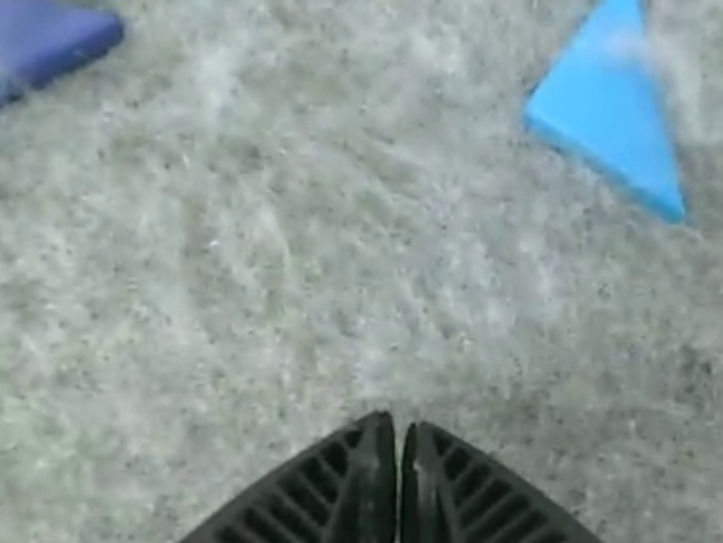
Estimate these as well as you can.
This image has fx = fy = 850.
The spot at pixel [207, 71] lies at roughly 15.9 centimeters from the camera.
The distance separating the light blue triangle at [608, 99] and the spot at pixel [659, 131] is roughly 1.1 centimeters.
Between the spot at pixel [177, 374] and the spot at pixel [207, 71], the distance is 5.4 centimeters.
